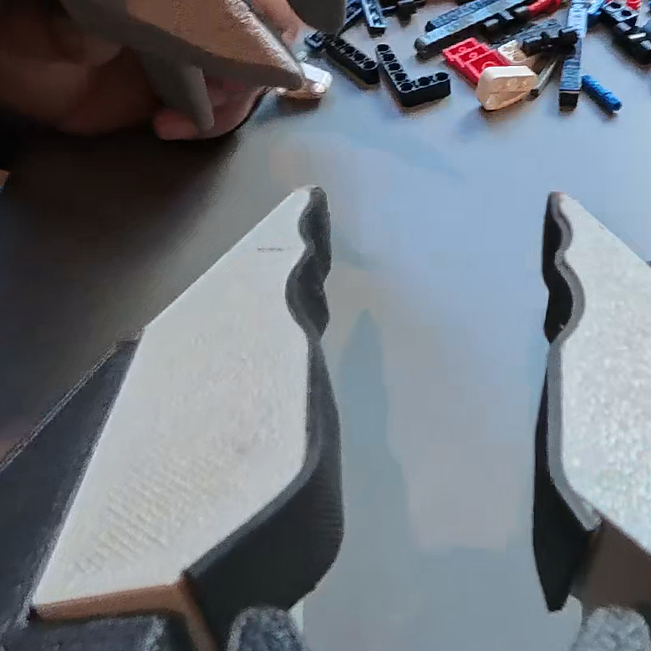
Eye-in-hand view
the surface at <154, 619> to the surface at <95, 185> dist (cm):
24.7
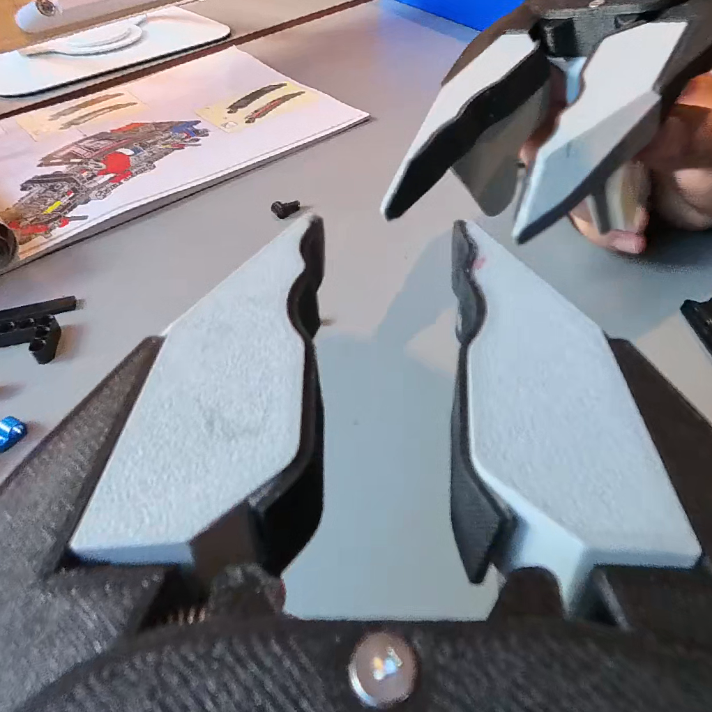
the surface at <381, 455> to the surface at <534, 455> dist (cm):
13.8
